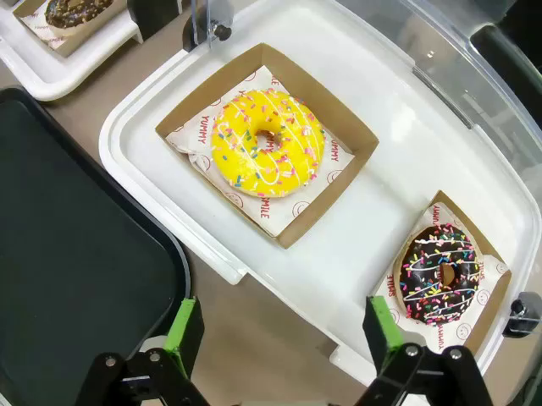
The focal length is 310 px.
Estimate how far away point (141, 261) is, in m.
0.24
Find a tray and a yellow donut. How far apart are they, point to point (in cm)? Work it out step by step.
Tray: at (323, 277), depth: about 24.8 cm
Yellow donut: at (260, 172), depth: about 22.9 cm
Gap in the image plane: about 9.8 cm
Depth gap = 24.8 - 22.9 = 1.9 cm
Straight-line distance = sqrt(gap in the image plane^2 + depth gap^2) = sqrt(9.8^2 + 1.9^2) = 10.0 cm
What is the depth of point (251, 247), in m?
0.24
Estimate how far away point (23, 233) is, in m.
0.23
